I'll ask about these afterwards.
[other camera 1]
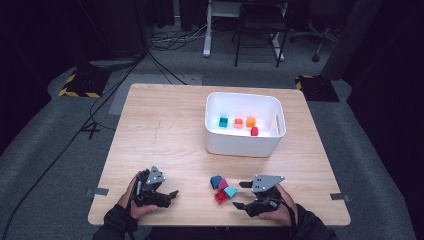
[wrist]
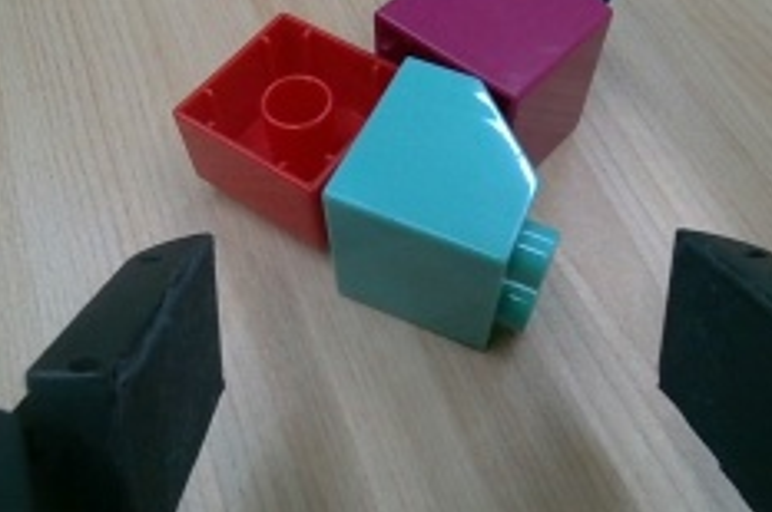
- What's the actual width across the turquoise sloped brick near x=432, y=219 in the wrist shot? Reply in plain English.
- It measures about 3.4 cm.
